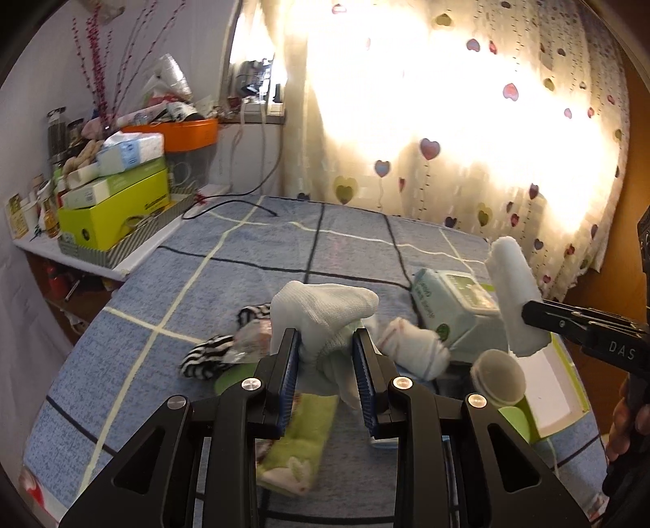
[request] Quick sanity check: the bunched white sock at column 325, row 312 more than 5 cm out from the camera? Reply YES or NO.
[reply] YES
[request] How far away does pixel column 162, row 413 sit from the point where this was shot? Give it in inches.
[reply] 2.2 in
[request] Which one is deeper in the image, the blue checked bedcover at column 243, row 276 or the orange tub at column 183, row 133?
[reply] the orange tub
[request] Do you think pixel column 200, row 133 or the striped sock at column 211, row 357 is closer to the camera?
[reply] the striped sock at column 211, row 357
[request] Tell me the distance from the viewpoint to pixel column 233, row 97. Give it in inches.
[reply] 22.9 in
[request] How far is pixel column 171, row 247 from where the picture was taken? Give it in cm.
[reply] 37.3 cm
